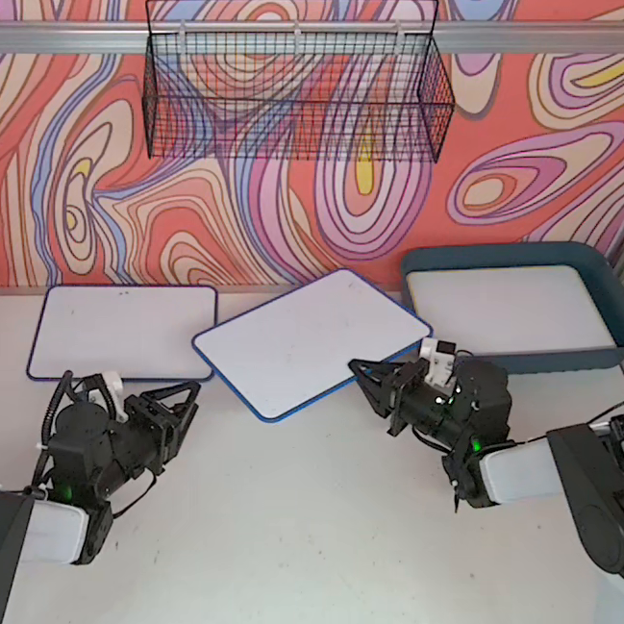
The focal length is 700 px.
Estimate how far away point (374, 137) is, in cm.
104.0
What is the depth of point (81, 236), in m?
1.177
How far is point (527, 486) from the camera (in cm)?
71.6
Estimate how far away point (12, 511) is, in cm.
52.6
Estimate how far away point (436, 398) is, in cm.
88.3
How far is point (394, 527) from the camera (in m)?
0.955
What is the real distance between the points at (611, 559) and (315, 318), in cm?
57.6
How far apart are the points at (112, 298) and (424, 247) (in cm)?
54.7
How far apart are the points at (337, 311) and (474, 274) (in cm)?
29.6
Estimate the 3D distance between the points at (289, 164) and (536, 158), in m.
0.377
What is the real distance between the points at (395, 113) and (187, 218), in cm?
36.1
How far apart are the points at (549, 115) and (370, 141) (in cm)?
26.2
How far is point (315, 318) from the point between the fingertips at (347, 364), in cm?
12.2
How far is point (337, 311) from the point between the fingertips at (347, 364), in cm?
12.8
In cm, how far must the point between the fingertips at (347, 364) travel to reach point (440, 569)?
29.2
